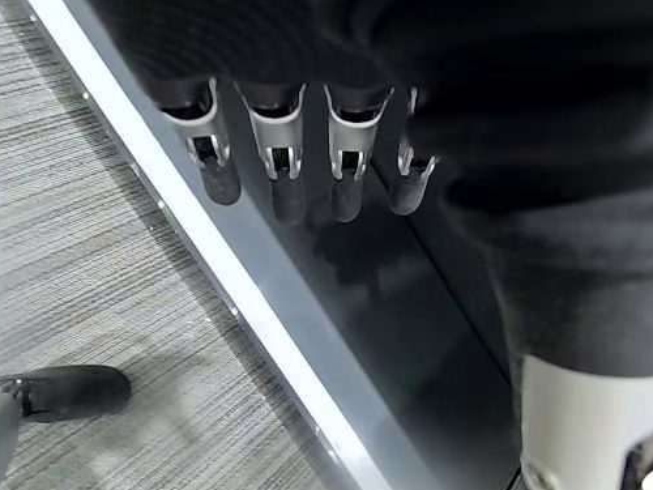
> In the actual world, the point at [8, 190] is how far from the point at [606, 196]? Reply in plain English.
Measured point to point, the point at [8, 190] and the point at [606, 196] are 62.1 cm apart.
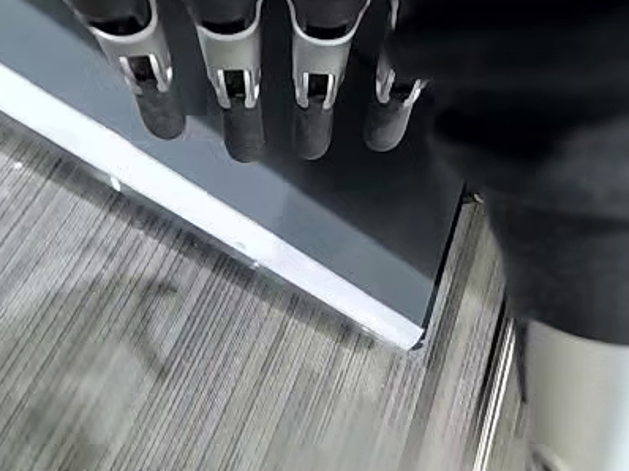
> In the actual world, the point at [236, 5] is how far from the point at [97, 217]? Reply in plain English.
Measured point to point, the point at [236, 5] and the point at [97, 217] are 45.2 cm apart.
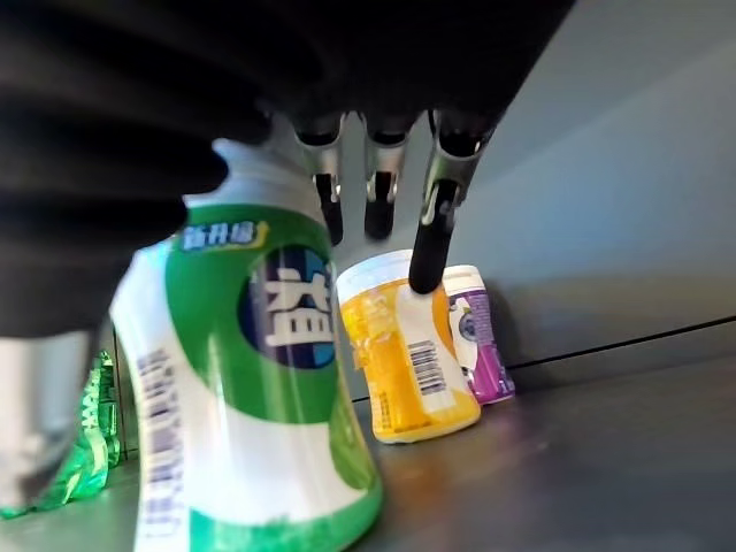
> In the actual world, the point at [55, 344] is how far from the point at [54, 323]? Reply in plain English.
Measured point to point, the point at [55, 344] and the point at [54, 323] are 0.9 cm apart.
